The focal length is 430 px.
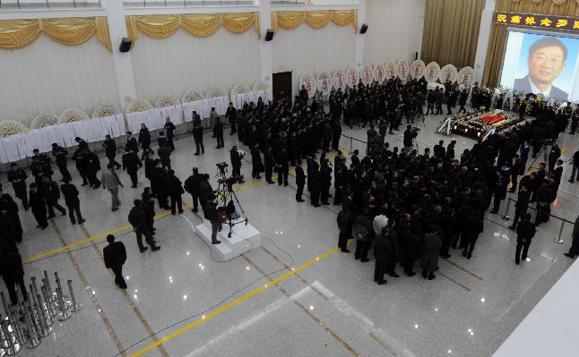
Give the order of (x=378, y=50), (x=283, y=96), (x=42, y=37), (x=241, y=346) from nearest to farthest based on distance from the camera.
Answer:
1. (x=241, y=346)
2. (x=42, y=37)
3. (x=283, y=96)
4. (x=378, y=50)

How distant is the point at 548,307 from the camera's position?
69.0 inches

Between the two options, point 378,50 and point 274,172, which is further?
point 378,50

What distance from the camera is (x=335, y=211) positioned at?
10.7m

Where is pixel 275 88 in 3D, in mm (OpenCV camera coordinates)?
(-614, -3929, 18842)

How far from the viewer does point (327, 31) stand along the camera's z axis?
19845 millimetres

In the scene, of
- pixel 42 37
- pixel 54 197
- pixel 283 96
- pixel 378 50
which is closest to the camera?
pixel 54 197

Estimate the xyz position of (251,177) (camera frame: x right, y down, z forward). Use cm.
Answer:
(-112, -3, 1263)

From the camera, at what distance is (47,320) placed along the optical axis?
279 inches

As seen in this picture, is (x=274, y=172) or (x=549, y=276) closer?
(x=549, y=276)

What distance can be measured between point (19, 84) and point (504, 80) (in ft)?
63.9

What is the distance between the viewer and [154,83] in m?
15.2

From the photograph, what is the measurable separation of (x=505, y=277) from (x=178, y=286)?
6158 mm

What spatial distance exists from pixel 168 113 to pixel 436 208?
10.1 m

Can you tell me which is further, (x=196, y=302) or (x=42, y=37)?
(x=42, y=37)

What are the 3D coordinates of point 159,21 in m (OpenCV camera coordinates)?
(-4.38, -5.29, 14.60)

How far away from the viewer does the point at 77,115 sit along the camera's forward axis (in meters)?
13.4

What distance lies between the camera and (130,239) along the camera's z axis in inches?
372

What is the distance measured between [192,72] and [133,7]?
2.99m

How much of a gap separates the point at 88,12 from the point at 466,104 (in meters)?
16.5

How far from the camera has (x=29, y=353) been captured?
6.50 metres

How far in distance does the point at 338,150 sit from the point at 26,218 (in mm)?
8825

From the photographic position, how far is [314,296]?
7688 mm
